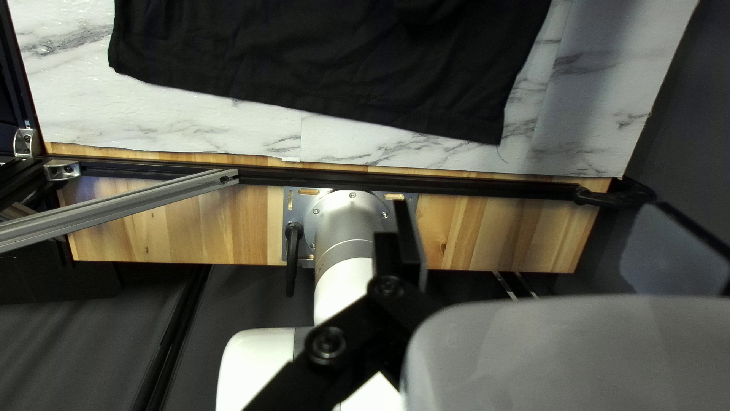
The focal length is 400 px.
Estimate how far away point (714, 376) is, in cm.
6.5
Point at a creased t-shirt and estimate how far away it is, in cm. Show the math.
Position in the image: (407, 64)
Edges: (117, 71), (518, 71)
Apparent size = 518 − 117 = 401 px
Physical size ≈ 46.9 cm
Distance = focal length × physical size ÷ apparent size = 400 × 46.9 ÷ 401 = 46.8 cm
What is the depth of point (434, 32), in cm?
46.2
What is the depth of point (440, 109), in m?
0.504
